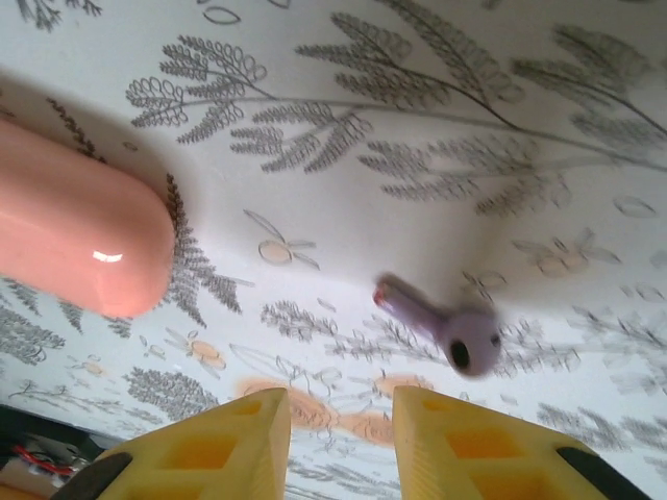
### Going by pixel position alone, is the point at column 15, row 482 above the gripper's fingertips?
no

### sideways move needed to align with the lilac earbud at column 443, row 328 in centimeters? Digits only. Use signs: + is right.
+2.6

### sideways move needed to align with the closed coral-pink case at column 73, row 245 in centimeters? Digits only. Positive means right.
-5.7

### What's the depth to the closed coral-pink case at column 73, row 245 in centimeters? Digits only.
8.6

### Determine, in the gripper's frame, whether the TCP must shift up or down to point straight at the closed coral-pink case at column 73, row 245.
up

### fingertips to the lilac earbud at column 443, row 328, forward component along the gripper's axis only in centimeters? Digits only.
1.5

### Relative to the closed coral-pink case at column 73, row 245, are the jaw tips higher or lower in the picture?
lower

